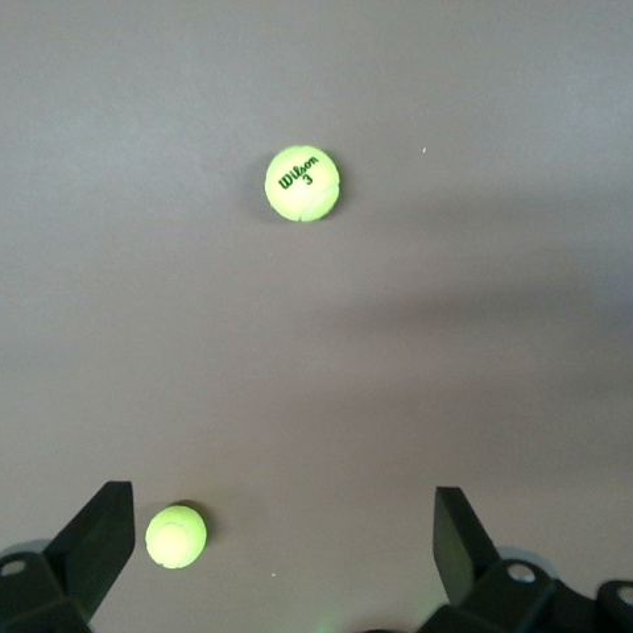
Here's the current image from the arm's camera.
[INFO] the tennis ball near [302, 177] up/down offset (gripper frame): Up: 16 cm.
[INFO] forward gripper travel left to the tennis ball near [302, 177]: 30 cm.
